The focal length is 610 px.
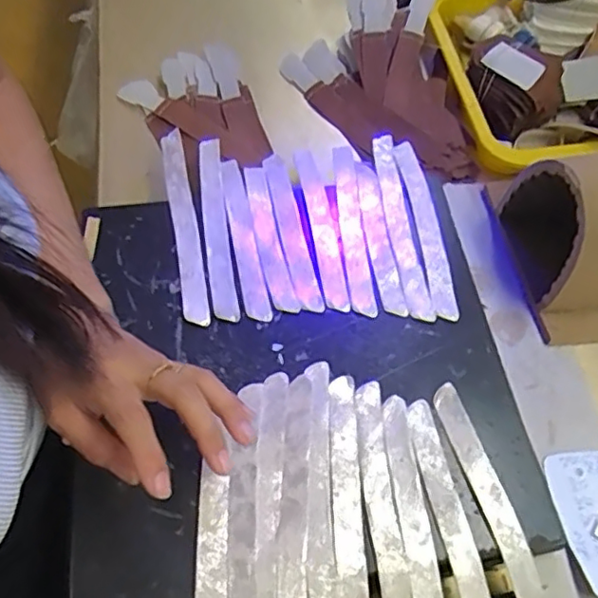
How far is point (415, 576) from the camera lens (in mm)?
369

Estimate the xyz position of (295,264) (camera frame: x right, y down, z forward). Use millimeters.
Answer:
(-3, -27, 477)

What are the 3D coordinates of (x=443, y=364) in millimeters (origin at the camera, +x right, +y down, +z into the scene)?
(104, 48, 439)

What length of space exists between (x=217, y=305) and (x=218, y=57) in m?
0.317

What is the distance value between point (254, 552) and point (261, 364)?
12.6cm

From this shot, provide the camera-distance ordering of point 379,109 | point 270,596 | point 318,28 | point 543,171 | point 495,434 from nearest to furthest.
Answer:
1. point 270,596
2. point 495,434
3. point 543,171
4. point 379,109
5. point 318,28

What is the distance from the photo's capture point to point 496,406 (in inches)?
16.76

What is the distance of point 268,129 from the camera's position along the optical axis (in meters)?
0.610

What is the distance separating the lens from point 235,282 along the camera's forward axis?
1.537 feet

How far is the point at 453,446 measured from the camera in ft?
1.341

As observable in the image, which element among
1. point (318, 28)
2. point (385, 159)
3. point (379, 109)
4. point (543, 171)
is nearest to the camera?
point (543, 171)

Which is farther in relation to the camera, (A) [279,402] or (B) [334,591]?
(A) [279,402]

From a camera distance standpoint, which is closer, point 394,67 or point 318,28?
point 394,67

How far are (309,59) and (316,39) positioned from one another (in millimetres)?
36

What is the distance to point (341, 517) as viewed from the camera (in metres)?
0.382

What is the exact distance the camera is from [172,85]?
62.6 centimetres

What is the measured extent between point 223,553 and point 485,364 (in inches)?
8.79

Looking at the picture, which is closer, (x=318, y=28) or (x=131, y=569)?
(x=131, y=569)

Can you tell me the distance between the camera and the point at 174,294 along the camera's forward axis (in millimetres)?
461

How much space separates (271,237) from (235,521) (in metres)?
0.219

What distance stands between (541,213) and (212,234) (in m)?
0.267

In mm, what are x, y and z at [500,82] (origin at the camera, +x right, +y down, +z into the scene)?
(190, -205, 573)

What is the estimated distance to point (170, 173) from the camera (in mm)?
519
